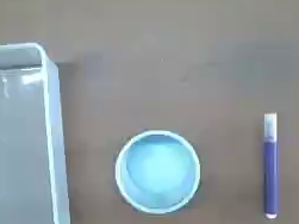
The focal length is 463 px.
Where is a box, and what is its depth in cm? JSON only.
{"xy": [56, 185], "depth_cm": 52.9}
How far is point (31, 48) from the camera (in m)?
0.477
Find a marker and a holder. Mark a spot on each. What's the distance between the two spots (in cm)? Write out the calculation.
Marker: pixel (272, 167), depth ≈ 57.6 cm
Holder: pixel (156, 172), depth ≈ 58.6 cm
Difference across the image ≈ 14.4 cm
Depth difference = 58.6 - 57.6 = 1.0 cm
Straight-line distance = √(difference across the image² + depth difference²) = √(14.4² + 1.0²) = 14.4 cm
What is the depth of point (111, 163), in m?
0.590
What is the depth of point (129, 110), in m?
0.578
